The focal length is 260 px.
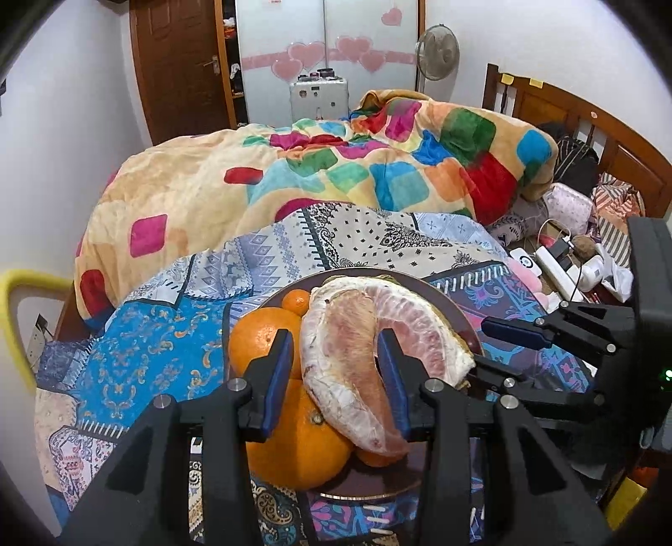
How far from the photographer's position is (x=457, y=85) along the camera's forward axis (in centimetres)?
132.3

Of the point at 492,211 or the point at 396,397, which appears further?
the point at 492,211

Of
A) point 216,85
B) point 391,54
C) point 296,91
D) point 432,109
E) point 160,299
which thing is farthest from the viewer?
point 216,85

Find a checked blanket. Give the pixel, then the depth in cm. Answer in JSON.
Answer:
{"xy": [336, 168], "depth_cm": 51.9}

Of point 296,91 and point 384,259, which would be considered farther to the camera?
point 296,91

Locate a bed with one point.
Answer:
(609,138)

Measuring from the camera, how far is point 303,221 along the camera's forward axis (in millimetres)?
364

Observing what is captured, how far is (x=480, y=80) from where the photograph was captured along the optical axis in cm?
110.3

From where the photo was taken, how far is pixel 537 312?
8.29 inches

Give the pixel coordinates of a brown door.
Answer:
[180,63]

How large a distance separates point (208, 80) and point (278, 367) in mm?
2582

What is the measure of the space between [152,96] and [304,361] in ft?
9.009

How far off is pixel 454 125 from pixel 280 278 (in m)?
0.575

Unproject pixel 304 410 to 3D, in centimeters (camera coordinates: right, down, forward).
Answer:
(-1.5, 6.8, 11.4)

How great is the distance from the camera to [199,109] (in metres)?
1.784

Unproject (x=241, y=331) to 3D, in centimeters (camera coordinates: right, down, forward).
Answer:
(-6.3, 3.9, 16.3)

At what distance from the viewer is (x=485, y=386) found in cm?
13.3

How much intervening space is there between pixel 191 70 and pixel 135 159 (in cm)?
191.9

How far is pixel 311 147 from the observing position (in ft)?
2.125

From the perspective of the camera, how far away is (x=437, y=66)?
1.148m
